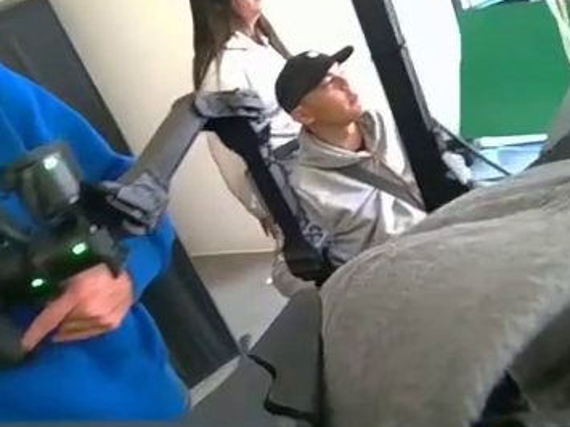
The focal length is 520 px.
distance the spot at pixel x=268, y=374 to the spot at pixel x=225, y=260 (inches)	156
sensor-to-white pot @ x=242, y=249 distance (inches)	can't see any white pot
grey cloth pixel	x=559, y=300
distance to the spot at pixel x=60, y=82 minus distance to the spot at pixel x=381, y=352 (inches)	76
